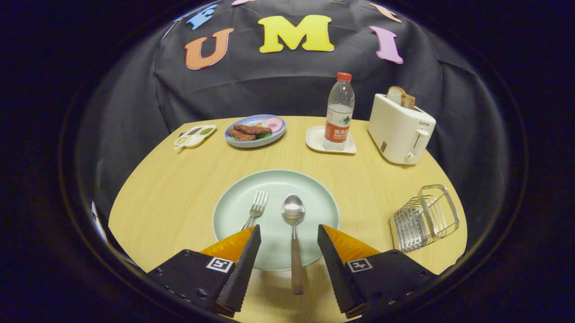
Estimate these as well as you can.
[request] Can you see a wooden-handled steel spoon?
[reply] yes
[request] what is the distance from camera to the spot at pixel <220, 175> minus the distance to the pale green round plate at pixel <314, 197>
Report lengths in mm. Number only.
[reply] 62
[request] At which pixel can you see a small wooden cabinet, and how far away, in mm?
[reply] not in the image
[request] Of the two, the spot at pixel <298, 137> and the spot at pixel <227, 185>, which one is farther back?
[reply] spot at pixel <298, 137>
[request] What is the distance between the camera and the spot at pixel <308, 65>, in mm? Number only.
[reply] 496
